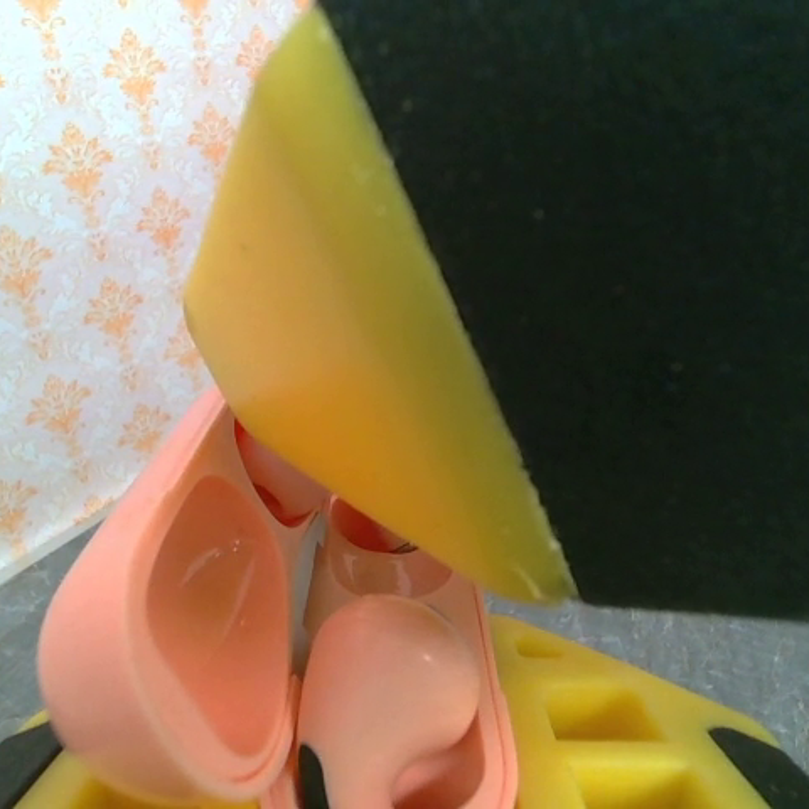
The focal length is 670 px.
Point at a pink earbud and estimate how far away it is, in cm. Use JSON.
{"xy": [391, 686], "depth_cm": 5.9}
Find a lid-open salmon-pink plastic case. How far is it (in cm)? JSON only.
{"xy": [171, 673], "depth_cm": 5.1}
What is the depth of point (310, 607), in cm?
7.3
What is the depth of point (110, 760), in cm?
5.0
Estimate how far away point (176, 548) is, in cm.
5.8
